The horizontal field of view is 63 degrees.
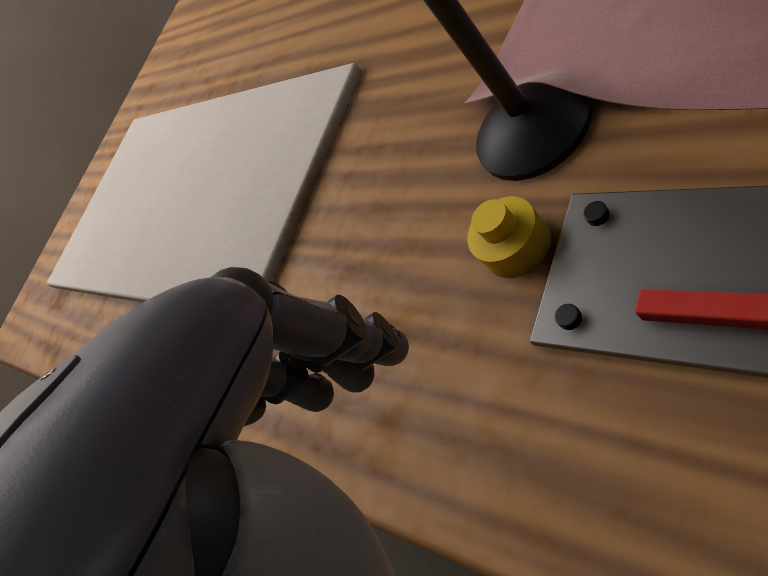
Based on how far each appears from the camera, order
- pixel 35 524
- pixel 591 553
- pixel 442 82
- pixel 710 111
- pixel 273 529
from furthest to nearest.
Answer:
pixel 442 82 → pixel 710 111 → pixel 591 553 → pixel 273 529 → pixel 35 524

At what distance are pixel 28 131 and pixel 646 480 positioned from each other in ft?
8.33

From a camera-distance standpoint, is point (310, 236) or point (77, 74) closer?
point (310, 236)

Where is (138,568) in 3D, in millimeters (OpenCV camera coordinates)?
(-30, 34, 76)

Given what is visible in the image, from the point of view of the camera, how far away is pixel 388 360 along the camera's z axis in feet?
0.70

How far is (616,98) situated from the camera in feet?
1.71

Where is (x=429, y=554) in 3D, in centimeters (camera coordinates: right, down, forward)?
(9.0, 52.9, 124.5)

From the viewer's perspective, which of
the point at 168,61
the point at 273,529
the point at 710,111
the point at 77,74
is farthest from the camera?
the point at 77,74

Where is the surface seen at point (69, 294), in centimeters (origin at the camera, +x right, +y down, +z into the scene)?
(-52.6, 1.1, 104.9)

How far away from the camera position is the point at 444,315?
540 mm

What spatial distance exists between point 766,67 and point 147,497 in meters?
0.52

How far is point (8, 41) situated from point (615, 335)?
2546 millimetres

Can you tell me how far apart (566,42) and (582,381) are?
0.34 metres

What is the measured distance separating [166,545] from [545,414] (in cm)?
39.4

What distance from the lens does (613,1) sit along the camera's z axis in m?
0.58

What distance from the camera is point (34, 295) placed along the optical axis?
114.4cm

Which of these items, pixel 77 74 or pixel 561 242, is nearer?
pixel 561 242

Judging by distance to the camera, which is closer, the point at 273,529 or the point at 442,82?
the point at 273,529

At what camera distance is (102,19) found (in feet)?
8.19

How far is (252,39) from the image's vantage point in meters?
1.05

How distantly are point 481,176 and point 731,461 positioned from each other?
1.057 ft

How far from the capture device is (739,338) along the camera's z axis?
38.2cm

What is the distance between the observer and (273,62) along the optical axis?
0.96 m
